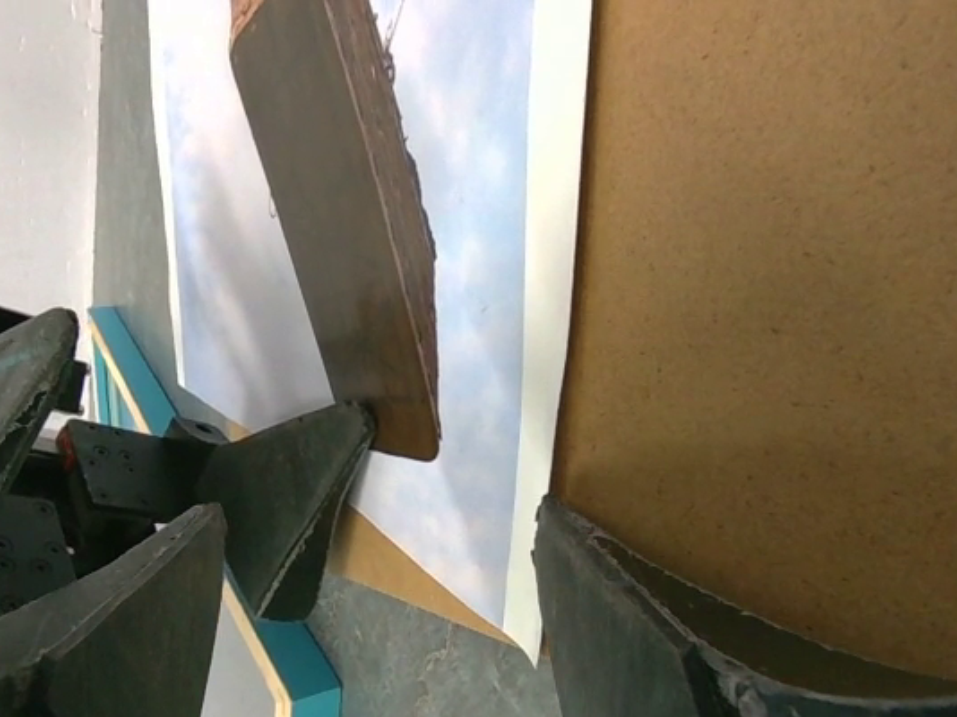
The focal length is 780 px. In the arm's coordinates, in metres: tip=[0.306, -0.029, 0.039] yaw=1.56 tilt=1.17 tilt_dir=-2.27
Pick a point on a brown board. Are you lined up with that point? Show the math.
Brown board: pixel (801, 452)
Spot straight below the gripper: (522, 491)
Error right in the picture ≈ 0.062 m
Error up in the picture ≈ 0.025 m
Picture right, in the arm's axes = (cos(yaw), sin(yaw)) = (cos(1.56), sin(1.56)) = (0.011, 1.000)
Picture up, in the arm's axes = (-sin(yaw), cos(yaw)) = (-1.000, 0.011)
Move = error right · picture right + error up · picture up = 0.062 · (0.011, 1.000) + 0.025 · (-1.000, 0.011) = (-0.024, 0.062) m
Goal = tip + move = (0.306, -0.029) + (-0.024, 0.062) = (0.282, 0.033) m
Length of the move = √((-0.024)² + 0.062²) = 0.066 m
Lined up (within 0.02 m)? 0.066 ≥ 0.02, so no
